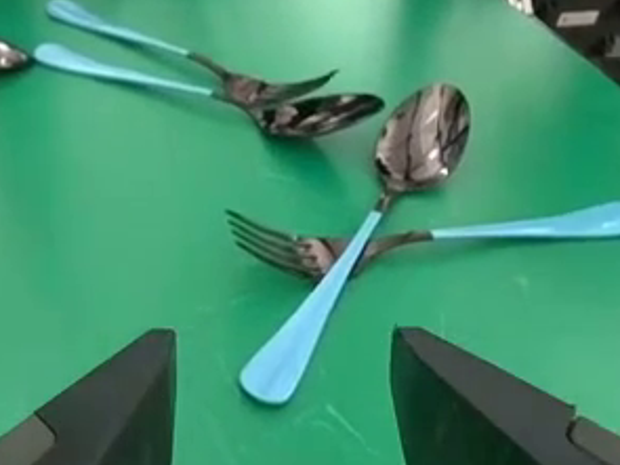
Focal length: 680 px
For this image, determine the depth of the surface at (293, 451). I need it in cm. 22.7
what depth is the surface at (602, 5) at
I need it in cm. 68.2
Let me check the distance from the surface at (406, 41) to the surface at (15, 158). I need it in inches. 10.2
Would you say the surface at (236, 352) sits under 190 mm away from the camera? no
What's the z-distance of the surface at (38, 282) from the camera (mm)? 260
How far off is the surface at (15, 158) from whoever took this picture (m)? 0.311
